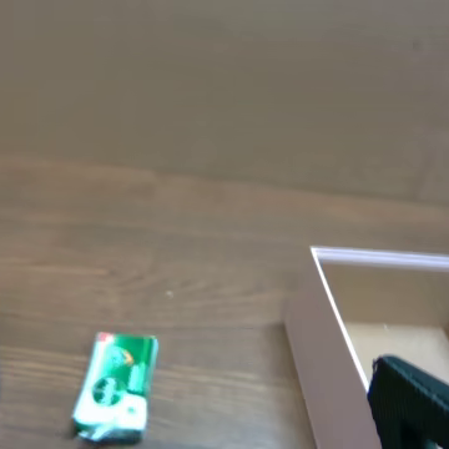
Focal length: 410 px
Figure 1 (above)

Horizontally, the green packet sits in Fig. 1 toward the left.
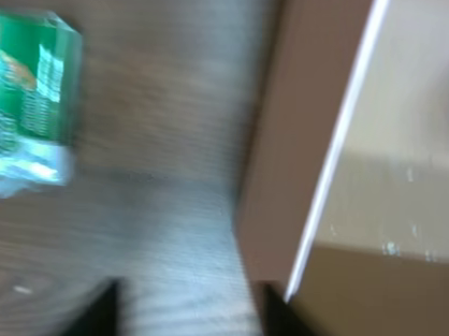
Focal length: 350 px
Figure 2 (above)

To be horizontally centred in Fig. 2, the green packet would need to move right.
